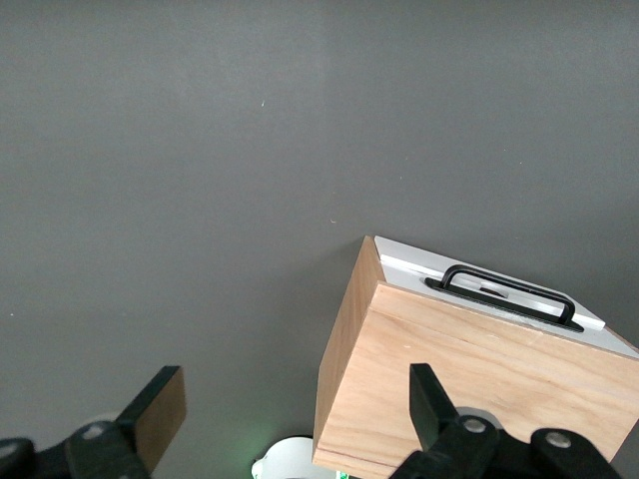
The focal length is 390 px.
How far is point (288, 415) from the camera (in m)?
0.71
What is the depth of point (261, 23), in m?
0.54
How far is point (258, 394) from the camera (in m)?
0.70
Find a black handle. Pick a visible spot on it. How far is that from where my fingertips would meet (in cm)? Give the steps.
Where the fingertips would meet: at (298, 389), depth ≈ 16.4 cm
Black handle: at (564, 319), depth ≈ 47.1 cm
Ahead = object depth − fingertip depth = 47.1 − 16.4 = 30.7 cm
Right of the fingertips ≈ 30.7 cm
Down from the fingertips ≈ 3.1 cm
Total distance = √(ahead² + right² + down²) = √(30.7² + 30.7² + 3.1²) = 43.5 cm
